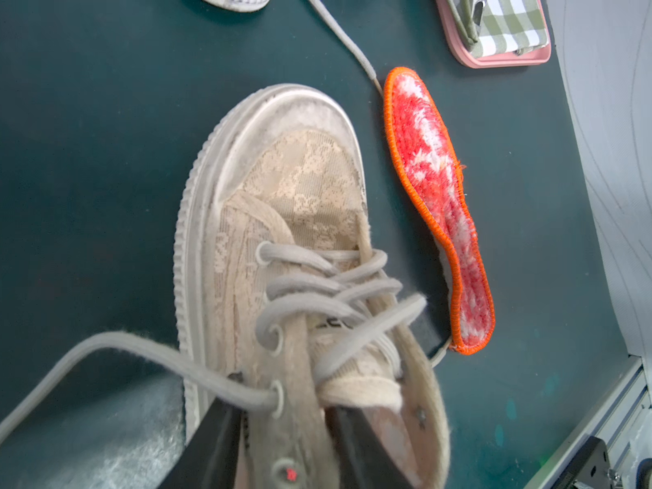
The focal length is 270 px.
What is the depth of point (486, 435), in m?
0.24
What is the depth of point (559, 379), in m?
0.30
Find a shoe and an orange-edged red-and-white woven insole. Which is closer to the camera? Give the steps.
Shoe: at (290, 311), depth ≈ 8.3 cm
Orange-edged red-and-white woven insole: at (426, 161), depth ≈ 22.4 cm
Compare the depths: 8.3 < 22.4
Answer: shoe
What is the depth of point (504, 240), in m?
0.28
